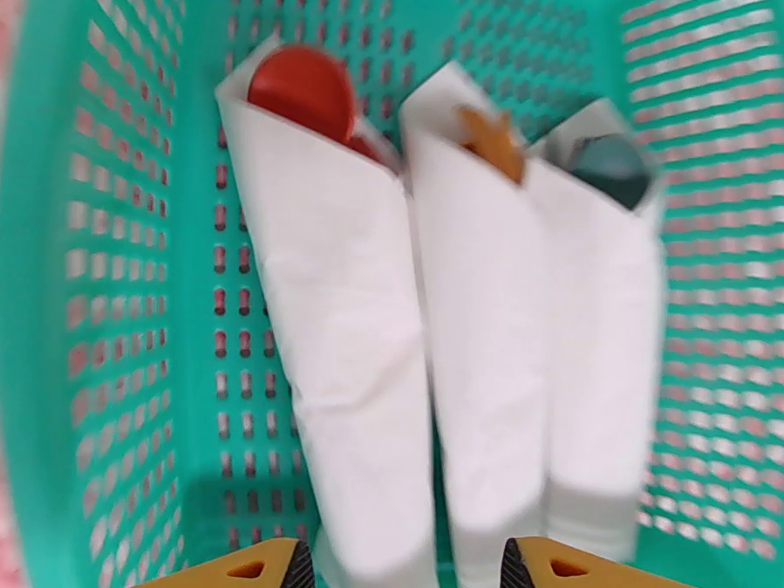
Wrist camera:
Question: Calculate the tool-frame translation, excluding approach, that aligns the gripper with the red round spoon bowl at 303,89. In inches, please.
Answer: Move the gripper 0.9 inches to the left and 2.0 inches up.

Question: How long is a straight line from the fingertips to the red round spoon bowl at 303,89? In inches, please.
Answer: It's 5.8 inches.

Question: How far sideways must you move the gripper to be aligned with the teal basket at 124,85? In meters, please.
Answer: Approximately 0.067 meters to the left.

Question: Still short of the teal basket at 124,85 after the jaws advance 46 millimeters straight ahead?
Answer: yes

